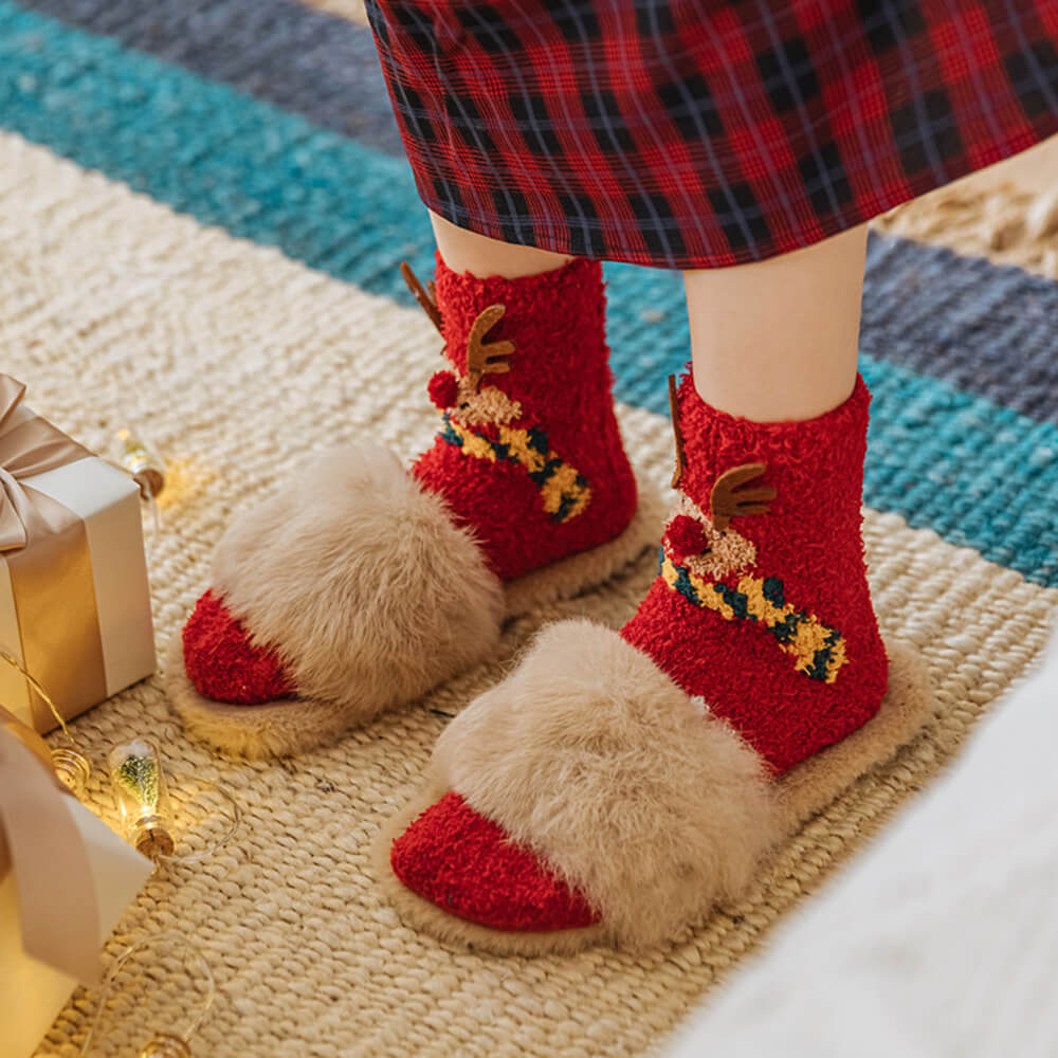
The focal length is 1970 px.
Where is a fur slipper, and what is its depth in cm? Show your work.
Position in the image: (607, 803)
Edge pixels: (379, 862), (929, 714)
Size in the image = sqrt((929 - 379)**2 + (862 - 714)**2) = 570 px
Actual size ~ 22.7 cm
Depth = focal length * actual size / size in the image = 1970 * 22.7 / 570 = 78.5 cm
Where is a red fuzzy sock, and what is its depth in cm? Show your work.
Position in the image: (770, 578)
Edge pixels: (761, 425), (780, 771)
Size in the image = sqrt((780 - 761)**2 + (771 - 425)**2) = 347 px
Actual size ~ 14.2 cm
Depth = focal length * actual size / size in the image = 1970 * 14.2 / 347 = 80.6 cm
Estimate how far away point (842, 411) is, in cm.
77.0
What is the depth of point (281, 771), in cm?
86.9
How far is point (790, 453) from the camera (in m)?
0.765
